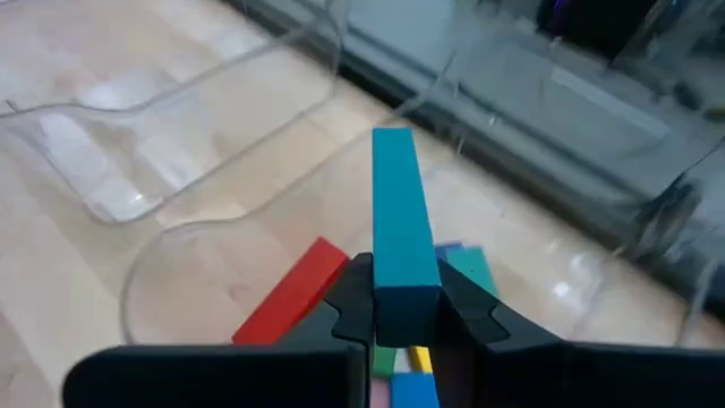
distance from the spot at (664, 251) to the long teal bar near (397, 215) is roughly 256 millimetres
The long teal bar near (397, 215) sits 96 millimetres from the camera.
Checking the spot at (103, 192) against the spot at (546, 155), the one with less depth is the spot at (103, 192).
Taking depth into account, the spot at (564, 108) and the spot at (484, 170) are 125 millimetres apart.
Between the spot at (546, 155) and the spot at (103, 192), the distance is 343 millimetres.
